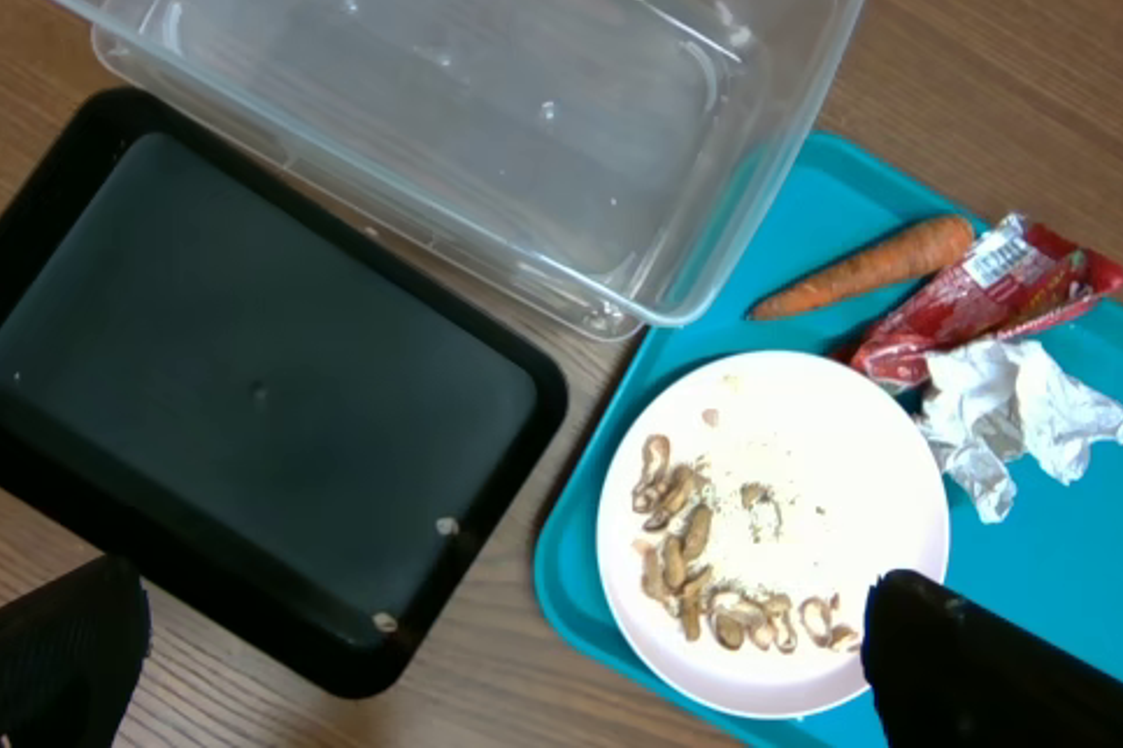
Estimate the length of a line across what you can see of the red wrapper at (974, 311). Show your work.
Physical size ≈ 12.2 cm
Edge pixels: (875, 378), (1075, 245)
Apparent size = √((1075 − 875)² + (378 − 245)²) = 240 px
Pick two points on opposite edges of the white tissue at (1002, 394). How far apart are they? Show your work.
Physical size ≈ 8.1 cm
Edge pixels: (964, 346), (1070, 479)
Apparent size = √((1070 − 964)² + (479 − 346)²) = 170 px
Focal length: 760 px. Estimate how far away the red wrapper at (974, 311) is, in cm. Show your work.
Distance from the camera = focal length × physical size ÷ apparent size = 760 × 12.2 ÷ 240 = 38.6 cm
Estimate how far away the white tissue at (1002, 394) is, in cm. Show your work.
Distance from the camera = focal length × physical size ÷ apparent size = 760 × 8.1 ÷ 170 = 36.2 cm
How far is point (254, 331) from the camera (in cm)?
38.4
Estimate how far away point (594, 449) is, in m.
0.391
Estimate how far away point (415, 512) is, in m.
0.387
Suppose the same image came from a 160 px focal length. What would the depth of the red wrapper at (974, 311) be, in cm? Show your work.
Distance from the camera = focal length × physical size ÷ apparent size = 160 × 12.2 ÷ 240 = 8.1 cm
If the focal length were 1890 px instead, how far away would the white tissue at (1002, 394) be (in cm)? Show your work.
Distance from the camera = focal length × physical size ÷ apparent size = 1890 × 8.1 ÷ 170 = 90.1 cm
